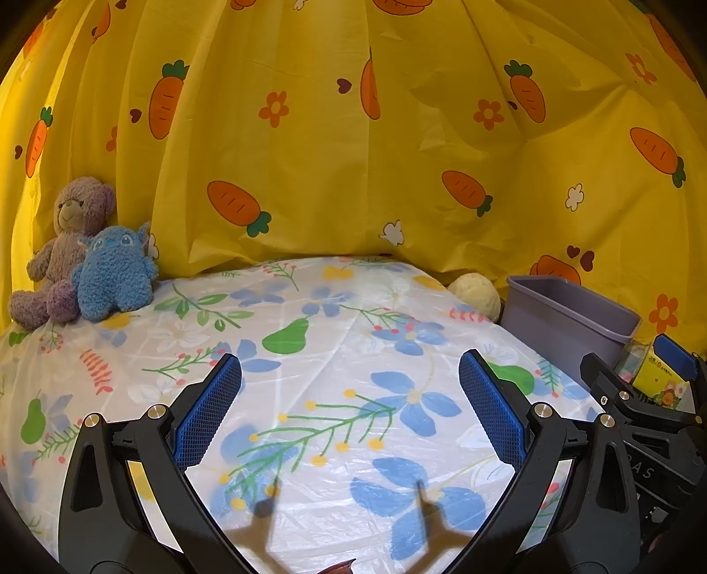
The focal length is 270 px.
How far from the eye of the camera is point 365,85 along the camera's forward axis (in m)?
0.400

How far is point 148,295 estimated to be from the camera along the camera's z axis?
1.307 ft

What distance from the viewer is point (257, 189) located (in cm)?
53.6

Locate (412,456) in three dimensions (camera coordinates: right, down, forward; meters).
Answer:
(0.053, 0.149, 0.188)

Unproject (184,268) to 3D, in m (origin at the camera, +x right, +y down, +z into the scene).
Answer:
(-0.333, -0.025, 0.468)

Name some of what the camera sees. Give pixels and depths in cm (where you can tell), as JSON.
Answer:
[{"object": "purple teddy", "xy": [66, 247]}, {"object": "counter", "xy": [336, 353], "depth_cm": 32.7}, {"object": "brownish scrap", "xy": [338, 568]}]

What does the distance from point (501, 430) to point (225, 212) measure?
1.968ft

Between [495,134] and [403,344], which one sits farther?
[495,134]

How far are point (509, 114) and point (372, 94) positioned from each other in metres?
0.381

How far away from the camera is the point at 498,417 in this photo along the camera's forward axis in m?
0.071

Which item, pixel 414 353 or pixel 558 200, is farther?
pixel 558 200

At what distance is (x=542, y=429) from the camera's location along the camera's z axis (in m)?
0.054

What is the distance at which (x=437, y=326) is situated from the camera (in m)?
0.387

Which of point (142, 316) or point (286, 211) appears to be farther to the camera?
point (286, 211)

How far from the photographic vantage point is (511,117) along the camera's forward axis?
50.2 centimetres

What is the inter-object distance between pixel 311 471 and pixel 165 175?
50.8 cm

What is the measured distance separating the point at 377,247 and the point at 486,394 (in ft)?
1.708

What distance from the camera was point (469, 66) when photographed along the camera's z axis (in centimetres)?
43.5
